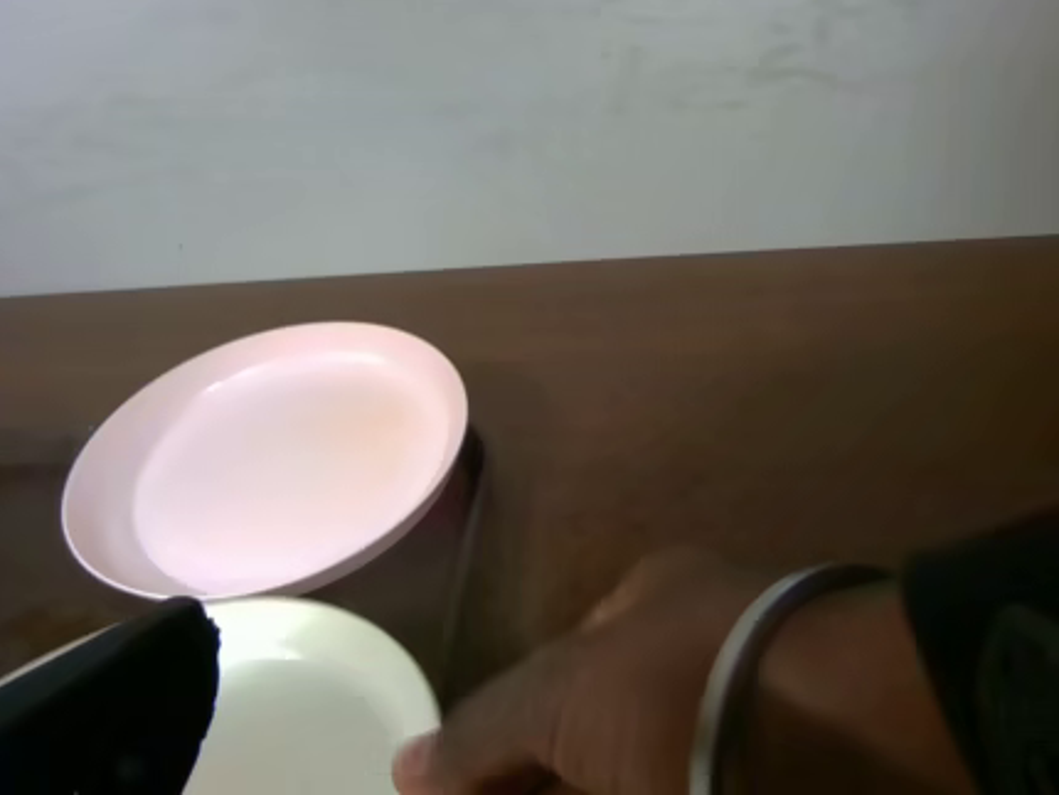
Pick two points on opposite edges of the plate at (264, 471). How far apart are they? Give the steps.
Actual size ≈ 18.0 cm
Edges: (73, 468), (456, 452)
Size in the image = √((456 - 73)² + (468 - 452)²) = 383 px
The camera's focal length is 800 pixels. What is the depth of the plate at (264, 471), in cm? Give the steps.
Depth = focal length × actual size / size in the image = 800 × 18.0 / 383 = 37.6 cm
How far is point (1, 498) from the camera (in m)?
0.408
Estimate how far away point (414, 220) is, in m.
0.608
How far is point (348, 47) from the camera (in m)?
0.548
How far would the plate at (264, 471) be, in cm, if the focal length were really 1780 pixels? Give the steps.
Depth = focal length × actual size / size in the image = 1780 × 18.0 / 383 = 83.7 cm
